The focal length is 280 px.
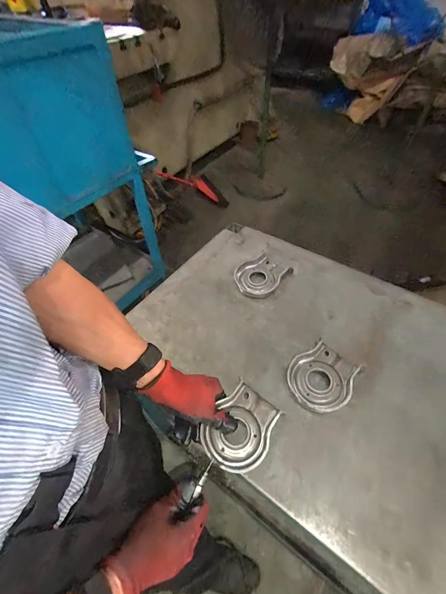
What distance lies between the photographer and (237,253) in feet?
2.353

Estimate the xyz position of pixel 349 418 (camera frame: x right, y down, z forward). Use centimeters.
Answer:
(20.4, 19.6, 44.5)

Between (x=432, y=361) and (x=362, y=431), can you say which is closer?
(x=362, y=431)

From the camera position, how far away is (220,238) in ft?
2.472

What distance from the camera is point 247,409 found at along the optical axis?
0.451m

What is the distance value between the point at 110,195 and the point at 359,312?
1.689 meters

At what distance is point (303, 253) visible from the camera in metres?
0.706

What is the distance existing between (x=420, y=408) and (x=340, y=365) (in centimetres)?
13.3

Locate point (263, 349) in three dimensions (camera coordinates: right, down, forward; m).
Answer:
(0.078, 0.102, 0.538)

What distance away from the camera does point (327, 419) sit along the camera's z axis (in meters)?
0.445

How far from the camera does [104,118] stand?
946 mm

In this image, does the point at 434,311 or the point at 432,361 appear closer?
the point at 432,361

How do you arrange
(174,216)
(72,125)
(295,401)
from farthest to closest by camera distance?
(174,216) → (72,125) → (295,401)

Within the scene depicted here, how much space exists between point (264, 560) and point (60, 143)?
5.110 ft

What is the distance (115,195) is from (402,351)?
179.0 centimetres

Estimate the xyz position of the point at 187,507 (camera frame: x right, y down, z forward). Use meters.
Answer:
(-0.049, 0.290, 0.380)

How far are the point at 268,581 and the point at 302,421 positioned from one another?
785 mm

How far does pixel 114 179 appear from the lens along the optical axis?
1058mm

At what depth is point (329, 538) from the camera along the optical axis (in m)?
0.358

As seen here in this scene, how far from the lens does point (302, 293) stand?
62.5 cm

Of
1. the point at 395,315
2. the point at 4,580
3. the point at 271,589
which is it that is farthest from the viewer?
the point at 271,589

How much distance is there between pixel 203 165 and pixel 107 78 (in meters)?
1.552

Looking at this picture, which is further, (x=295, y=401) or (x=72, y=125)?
(x=72, y=125)
